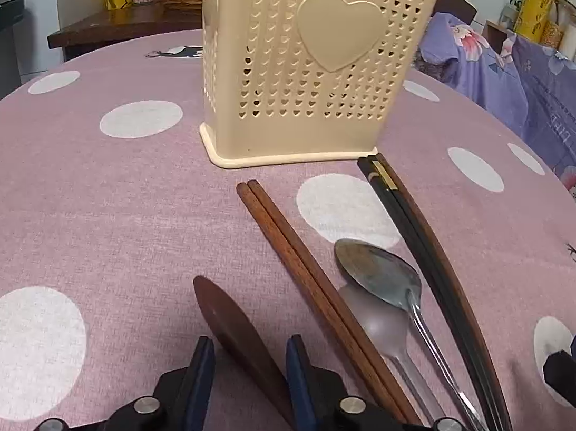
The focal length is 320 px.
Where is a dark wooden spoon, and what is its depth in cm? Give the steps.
Location: (234, 331)
Opposite edges: (235, 361), (263, 341)
Apparent span = √((263 - 235)² + (361 - 341)²) = 34 px
Actual span ≈ 1.4 cm
Depth = focal length × actual span / apparent span = 320 × 1.4 / 34 = 13.2 cm
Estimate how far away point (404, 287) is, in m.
0.143
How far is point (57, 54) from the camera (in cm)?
59.0
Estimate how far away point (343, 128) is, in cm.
20.2
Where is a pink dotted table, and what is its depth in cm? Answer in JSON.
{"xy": [66, 226], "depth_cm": 16.2}
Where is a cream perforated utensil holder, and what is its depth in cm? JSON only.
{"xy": [303, 68], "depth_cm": 15.8}
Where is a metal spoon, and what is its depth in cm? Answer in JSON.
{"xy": [382, 273], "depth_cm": 14.9}
